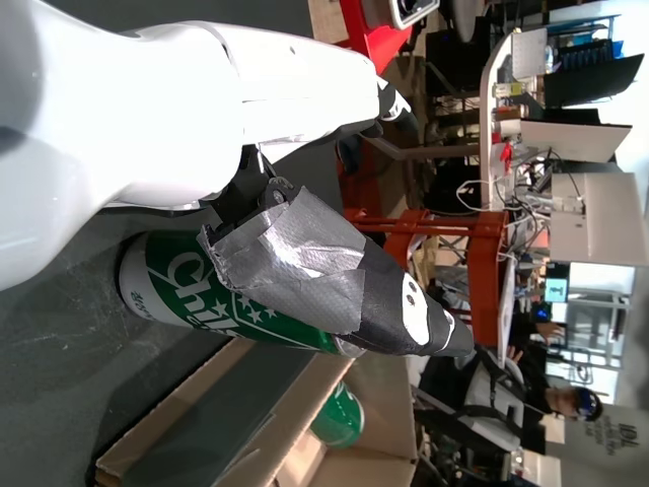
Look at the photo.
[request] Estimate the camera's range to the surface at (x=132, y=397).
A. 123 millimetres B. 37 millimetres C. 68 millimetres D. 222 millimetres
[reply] D
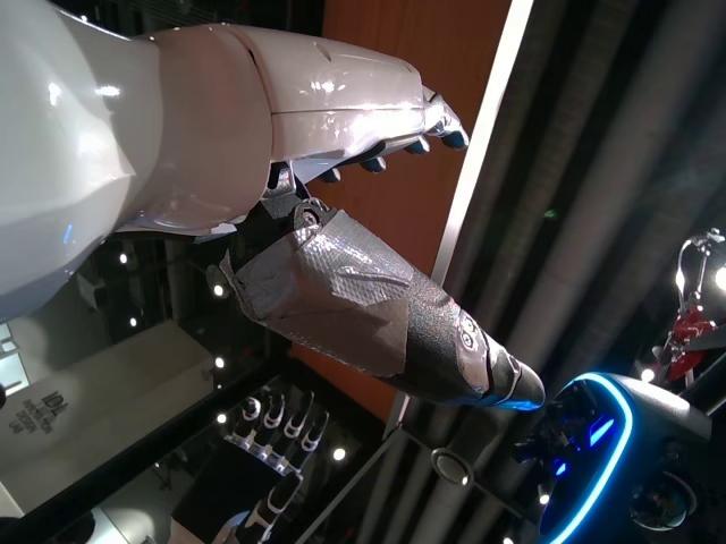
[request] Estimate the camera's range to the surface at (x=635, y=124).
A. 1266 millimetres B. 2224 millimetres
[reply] B
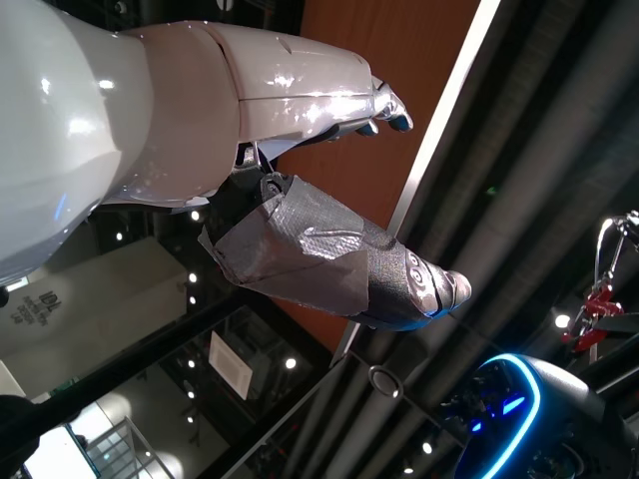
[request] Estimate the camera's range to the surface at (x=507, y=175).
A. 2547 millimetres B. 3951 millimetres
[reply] A
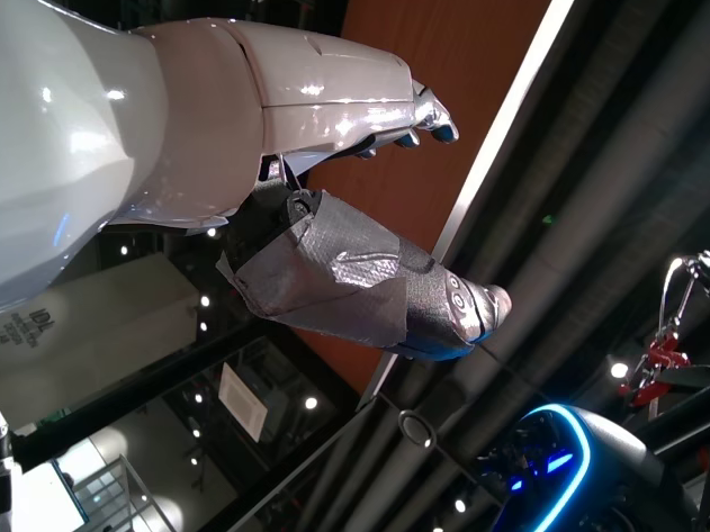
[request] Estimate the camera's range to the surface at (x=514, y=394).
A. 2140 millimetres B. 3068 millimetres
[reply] B
